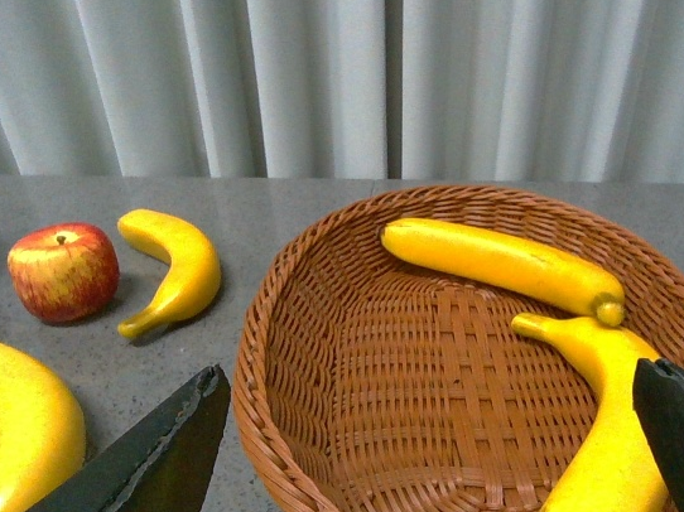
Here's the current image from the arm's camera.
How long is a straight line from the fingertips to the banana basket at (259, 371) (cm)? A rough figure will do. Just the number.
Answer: 15
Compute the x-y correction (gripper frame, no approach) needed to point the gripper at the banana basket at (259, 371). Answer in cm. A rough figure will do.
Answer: left by 6, down by 9
